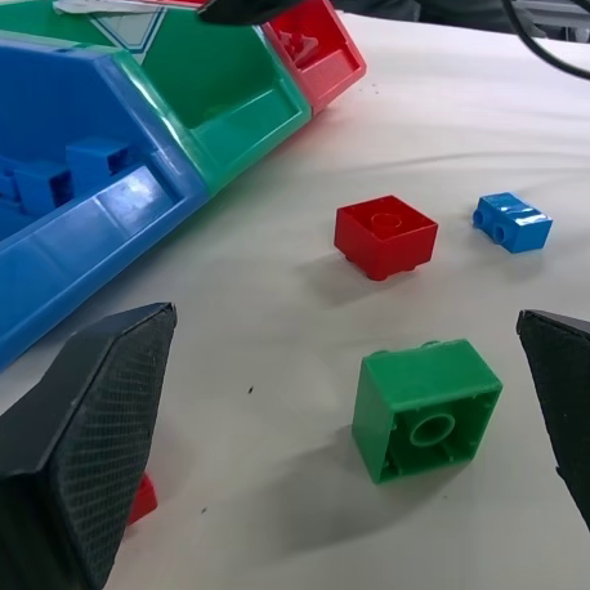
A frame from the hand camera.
### is the loose green block located at <427, 407> over 20 mm wide
Write 1 for yes and 0 for no.
1

